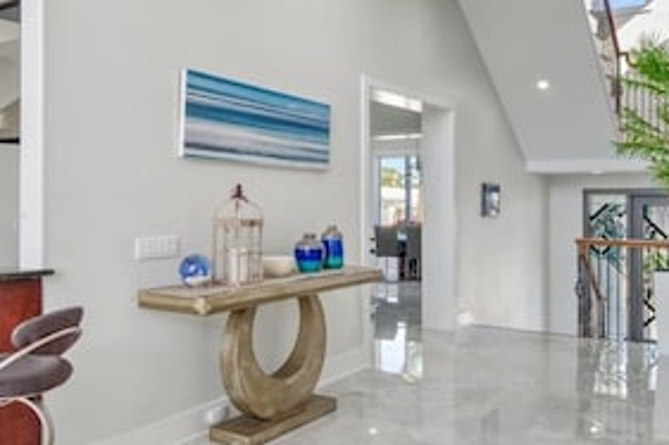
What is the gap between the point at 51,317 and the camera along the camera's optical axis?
2582 mm

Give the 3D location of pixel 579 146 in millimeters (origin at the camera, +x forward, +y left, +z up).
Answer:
(8157, -3024, 952)

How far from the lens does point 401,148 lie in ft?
42.6

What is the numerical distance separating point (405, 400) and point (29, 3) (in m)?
3.27

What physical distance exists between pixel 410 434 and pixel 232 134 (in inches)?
81.7

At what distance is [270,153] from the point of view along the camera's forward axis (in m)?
4.42

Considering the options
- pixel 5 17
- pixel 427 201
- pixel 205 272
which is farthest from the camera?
pixel 427 201

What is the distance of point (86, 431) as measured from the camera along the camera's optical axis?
10.9 feet

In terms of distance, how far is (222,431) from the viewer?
12.5 feet

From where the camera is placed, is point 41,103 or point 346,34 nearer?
point 41,103

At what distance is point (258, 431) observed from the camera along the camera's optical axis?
3786mm

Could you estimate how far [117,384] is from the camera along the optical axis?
3464mm

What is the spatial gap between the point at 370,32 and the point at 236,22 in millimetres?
1669

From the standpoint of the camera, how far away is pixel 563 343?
6113 mm

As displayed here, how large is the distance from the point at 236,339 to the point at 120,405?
68 cm

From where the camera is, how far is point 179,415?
382 cm

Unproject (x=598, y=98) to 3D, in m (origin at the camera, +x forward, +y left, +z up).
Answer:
(7.35, -2.95, 1.39)

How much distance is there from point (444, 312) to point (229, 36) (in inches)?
154

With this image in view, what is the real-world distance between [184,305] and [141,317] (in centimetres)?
48

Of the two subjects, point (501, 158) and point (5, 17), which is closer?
point (5, 17)

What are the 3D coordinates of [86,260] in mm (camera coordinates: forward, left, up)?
(3288, 1214, -181)

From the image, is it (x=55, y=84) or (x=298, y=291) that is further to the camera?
(x=298, y=291)

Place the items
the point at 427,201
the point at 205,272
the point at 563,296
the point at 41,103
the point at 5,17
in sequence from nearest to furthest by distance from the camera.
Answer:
the point at 41,103 → the point at 205,272 → the point at 5,17 → the point at 427,201 → the point at 563,296
